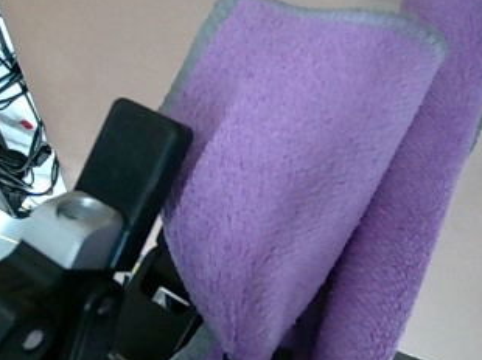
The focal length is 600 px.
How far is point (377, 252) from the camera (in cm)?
16.2
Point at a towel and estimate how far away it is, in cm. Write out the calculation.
Position in the image: (335, 120)
Opposite edges: (164, 101), (444, 215)
Apparent size = √((444 − 164)² + (215 − 101)²) = 302 px
True size ≈ 8.5 cm
Distance = focal length × true size / apparent size = 600 × 8.5 / 302 = 16.9 cm
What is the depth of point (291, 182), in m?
0.15
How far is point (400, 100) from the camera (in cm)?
15.9
